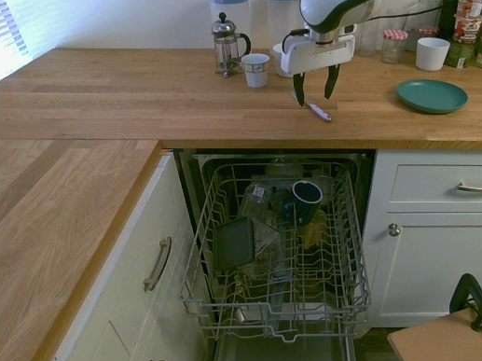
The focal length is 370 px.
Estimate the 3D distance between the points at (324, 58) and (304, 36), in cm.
7.9
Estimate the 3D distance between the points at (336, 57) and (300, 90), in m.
0.118
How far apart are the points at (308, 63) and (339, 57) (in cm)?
9.5
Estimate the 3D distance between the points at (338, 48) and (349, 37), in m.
0.035
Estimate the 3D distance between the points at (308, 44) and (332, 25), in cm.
15.9
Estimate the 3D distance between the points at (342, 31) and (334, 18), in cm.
18.7
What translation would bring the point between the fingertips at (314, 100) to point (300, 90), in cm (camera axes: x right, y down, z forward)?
-3.8, -1.3, -6.0
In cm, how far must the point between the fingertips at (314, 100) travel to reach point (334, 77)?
7.6
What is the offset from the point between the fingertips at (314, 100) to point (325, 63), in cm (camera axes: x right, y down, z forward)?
2.3, -7.3, -7.5
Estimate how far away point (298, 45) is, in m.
0.838
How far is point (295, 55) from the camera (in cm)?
84.8
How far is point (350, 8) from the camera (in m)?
0.660
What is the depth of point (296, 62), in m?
0.863
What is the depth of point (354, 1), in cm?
63.9
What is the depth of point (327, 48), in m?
0.891
